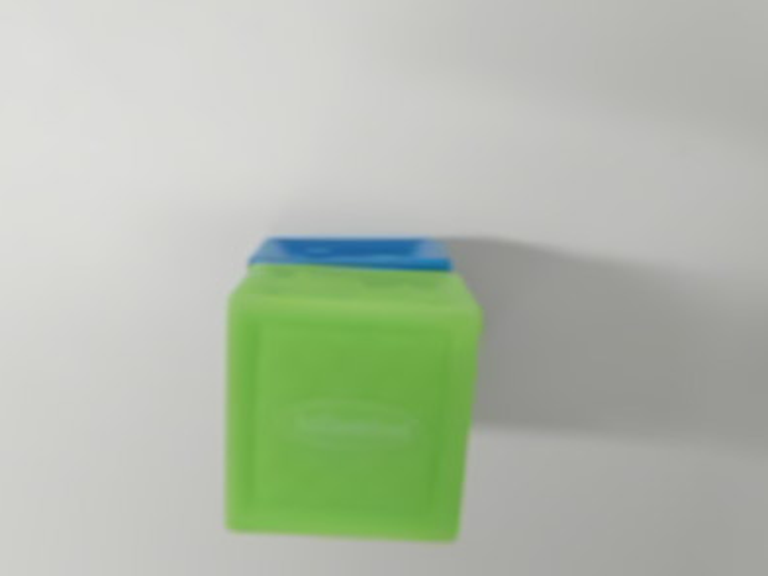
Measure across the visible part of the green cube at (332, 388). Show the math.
True size ≈ 5.3 cm
Endpoints: (230, 387), (473, 391)
Size in the image = √((473 - 230)² + (391 - 387)²) = 243 px
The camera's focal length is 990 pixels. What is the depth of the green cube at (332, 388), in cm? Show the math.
Distance = focal length × true size / size in the image = 990 × 5.3 / 243 = 21.6 cm
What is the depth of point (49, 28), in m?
0.295
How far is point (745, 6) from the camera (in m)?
0.291
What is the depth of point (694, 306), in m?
0.316
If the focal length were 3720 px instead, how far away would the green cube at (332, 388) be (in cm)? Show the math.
Distance = focal length × true size / size in the image = 3720 × 5.3 / 243 = 81.1 cm
